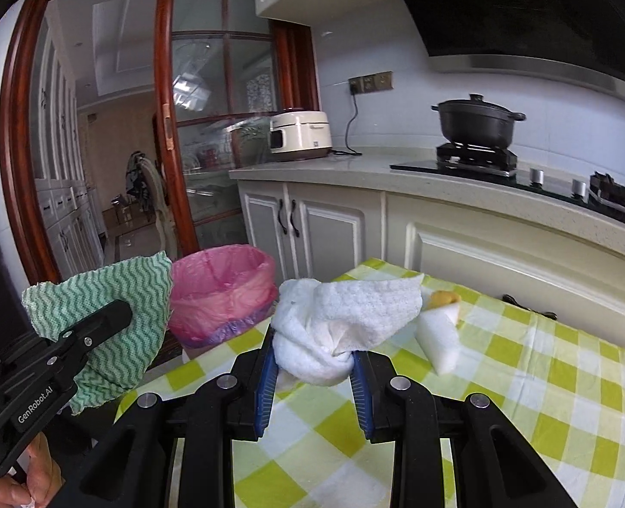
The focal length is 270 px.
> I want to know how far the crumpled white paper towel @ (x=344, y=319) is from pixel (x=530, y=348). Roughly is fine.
Roughly 0.40m in a straight line.
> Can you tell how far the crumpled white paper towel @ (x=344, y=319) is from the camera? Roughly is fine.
Around 0.09m.
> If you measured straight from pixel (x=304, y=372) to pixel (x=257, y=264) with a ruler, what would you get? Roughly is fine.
Looks like 0.49m.
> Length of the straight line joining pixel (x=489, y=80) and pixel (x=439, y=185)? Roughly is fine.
0.70m or so.
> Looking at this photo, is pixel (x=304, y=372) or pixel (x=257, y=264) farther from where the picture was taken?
Pixel (x=257, y=264) is further.
